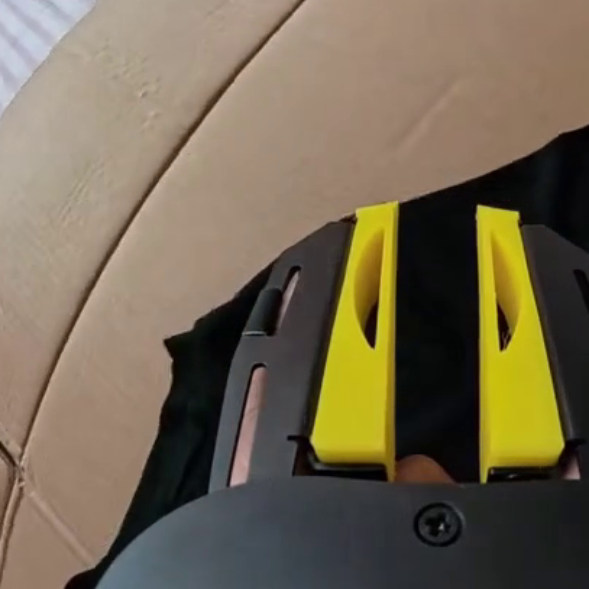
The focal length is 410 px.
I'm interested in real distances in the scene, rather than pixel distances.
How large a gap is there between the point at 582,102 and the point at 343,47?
0.232 meters

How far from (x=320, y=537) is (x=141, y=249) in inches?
13.89

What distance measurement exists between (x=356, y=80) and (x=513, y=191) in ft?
0.576

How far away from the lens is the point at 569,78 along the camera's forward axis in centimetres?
26.3

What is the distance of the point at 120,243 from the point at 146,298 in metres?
0.063

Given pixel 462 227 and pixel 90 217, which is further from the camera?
pixel 90 217

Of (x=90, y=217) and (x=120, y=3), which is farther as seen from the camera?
(x=120, y=3)

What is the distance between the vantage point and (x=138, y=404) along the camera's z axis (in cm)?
34.8

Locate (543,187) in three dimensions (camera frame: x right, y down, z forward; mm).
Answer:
(185, -77, 259)

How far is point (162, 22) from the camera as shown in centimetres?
42.3

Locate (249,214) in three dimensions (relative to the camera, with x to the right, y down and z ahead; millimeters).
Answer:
(-39, -64, 341)

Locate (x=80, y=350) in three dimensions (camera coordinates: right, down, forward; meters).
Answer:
(-0.205, 0.059, 0.376)

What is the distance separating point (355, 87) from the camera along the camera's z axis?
331mm

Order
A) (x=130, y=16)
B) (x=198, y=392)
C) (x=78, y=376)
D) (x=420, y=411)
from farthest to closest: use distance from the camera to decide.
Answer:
(x=130, y=16) → (x=78, y=376) → (x=198, y=392) → (x=420, y=411)

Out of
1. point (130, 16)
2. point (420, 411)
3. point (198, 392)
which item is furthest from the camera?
point (130, 16)

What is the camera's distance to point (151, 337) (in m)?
0.353

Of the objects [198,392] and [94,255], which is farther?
[94,255]

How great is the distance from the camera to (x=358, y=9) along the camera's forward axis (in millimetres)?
348

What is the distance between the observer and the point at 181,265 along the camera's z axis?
35.4 centimetres

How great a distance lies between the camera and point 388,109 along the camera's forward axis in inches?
12.49

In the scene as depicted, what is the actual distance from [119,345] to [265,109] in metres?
0.248

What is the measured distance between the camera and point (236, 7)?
0.395m

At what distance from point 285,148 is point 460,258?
17.7 centimetres
